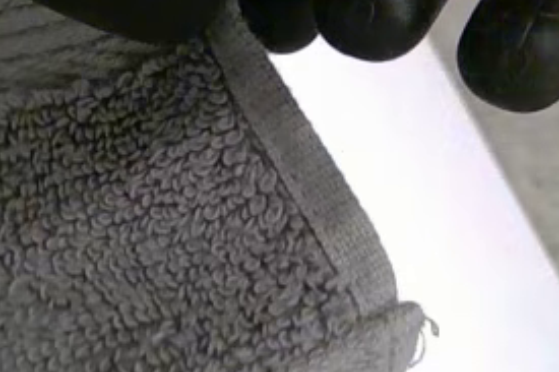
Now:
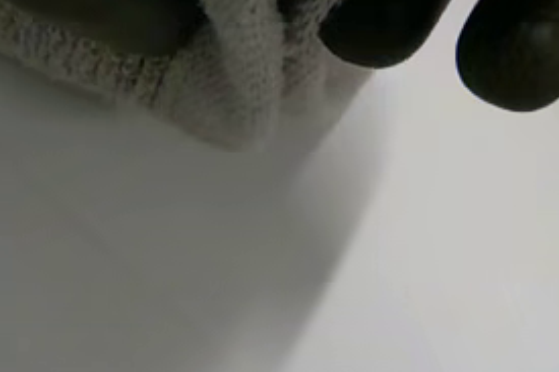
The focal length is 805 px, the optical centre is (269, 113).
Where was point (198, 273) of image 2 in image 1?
out of view
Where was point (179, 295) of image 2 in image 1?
out of view
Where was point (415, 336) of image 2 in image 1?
out of view
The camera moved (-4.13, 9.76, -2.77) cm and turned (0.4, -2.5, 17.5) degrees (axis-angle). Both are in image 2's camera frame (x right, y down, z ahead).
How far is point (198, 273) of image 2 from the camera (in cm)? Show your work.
In image 1: out of view, so can't triangulate
Estimated depth ≈ 15.5 cm
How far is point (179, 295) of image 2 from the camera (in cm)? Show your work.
In image 1: out of view, so can't triangulate
Estimated depth ≈ 14.9 cm
